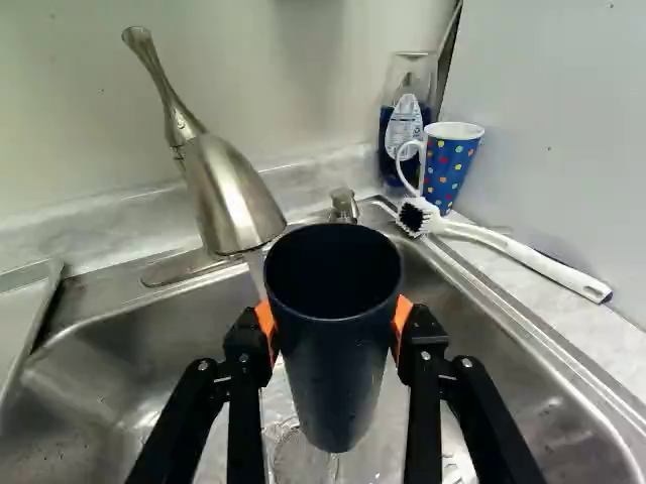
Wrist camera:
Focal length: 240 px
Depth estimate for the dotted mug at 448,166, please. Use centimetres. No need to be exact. Depth: 39 centimetres.
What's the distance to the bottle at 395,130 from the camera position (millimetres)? About 431 millimetres from the camera.
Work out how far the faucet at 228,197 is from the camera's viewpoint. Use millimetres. Estimated at 143 millimetres.
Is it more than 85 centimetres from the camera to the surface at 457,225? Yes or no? No
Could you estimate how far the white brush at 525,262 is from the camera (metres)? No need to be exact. Around 0.35 metres.
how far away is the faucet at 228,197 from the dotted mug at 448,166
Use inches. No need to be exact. ~14 inches
